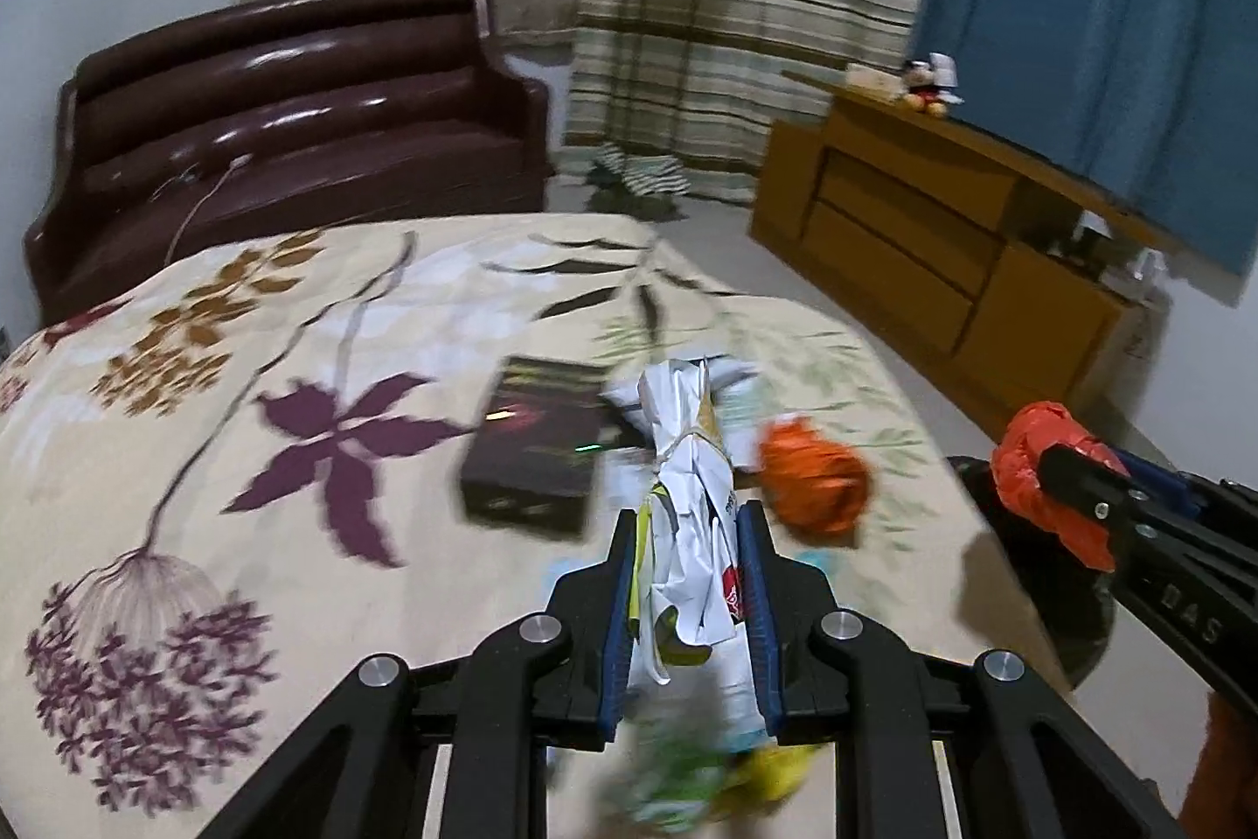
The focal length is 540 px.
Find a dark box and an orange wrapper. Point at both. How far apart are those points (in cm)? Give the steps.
Dark box: at (528, 466), depth ≈ 20.7 cm
Orange wrapper: at (814, 478), depth ≈ 21.7 cm
Difference across the image ≈ 11.6 cm
Depth difference = 21.7 - 20.7 = 1.0 cm
Distance = sqrt(difference across the image^2 + depth difference^2) = sqrt(11.6^2 + 1.0^2) = 11.6 cm
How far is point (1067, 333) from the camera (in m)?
1.01
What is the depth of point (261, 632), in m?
0.14
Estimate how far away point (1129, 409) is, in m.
1.29
